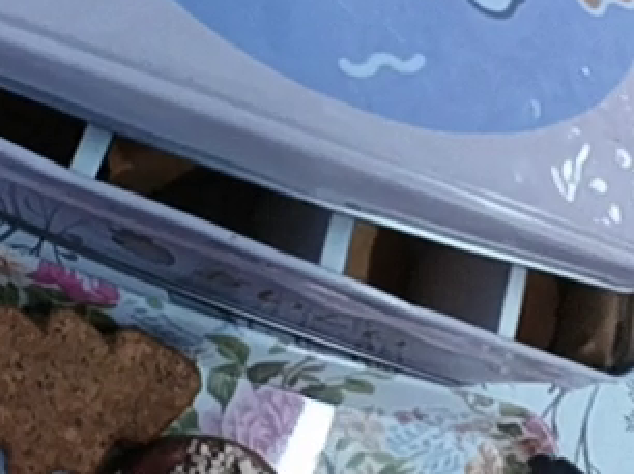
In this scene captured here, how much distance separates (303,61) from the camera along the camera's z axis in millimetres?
107

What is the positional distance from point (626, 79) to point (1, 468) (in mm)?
160

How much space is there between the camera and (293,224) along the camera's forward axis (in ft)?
0.402

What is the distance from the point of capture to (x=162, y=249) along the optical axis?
0.418 ft

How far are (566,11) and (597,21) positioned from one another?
1.0 centimetres

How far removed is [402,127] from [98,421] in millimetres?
86

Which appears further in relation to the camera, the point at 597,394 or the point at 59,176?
the point at 597,394

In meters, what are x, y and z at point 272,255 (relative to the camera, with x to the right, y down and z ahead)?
(-0.007, 0.003, 0.116)

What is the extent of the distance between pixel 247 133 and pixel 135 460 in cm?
7.9

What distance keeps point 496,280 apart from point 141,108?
0.256 ft

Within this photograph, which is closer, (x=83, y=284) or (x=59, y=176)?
(x=59, y=176)

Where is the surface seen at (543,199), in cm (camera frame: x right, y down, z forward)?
(4.1, -0.6, 12.4)

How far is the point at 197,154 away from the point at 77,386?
0.062m

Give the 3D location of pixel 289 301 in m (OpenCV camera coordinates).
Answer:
(-0.006, 0.013, 0.141)

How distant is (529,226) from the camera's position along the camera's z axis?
4.80 inches

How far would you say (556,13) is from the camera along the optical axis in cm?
13.7

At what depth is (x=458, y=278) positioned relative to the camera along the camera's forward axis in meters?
0.143

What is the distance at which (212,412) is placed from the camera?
0.163 m

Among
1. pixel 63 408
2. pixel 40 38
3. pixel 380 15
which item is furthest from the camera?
pixel 63 408

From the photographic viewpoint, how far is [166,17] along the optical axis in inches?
3.87

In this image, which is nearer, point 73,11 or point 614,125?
point 73,11

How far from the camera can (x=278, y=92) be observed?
0.104 m

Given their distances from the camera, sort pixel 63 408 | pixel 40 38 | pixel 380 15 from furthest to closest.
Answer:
pixel 63 408 > pixel 380 15 > pixel 40 38
